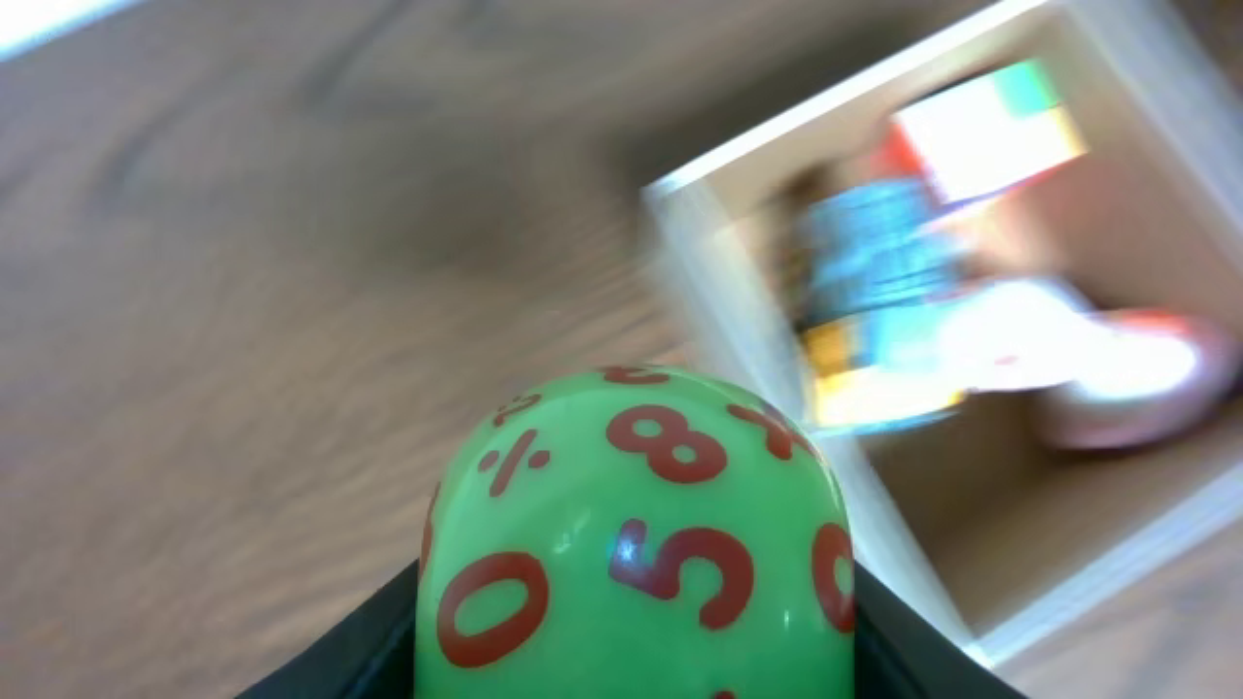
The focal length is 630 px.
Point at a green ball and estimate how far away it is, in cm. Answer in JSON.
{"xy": [636, 540], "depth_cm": 6.4}
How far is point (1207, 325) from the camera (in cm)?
25.3
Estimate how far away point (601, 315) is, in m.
0.314
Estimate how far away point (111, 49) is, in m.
0.328
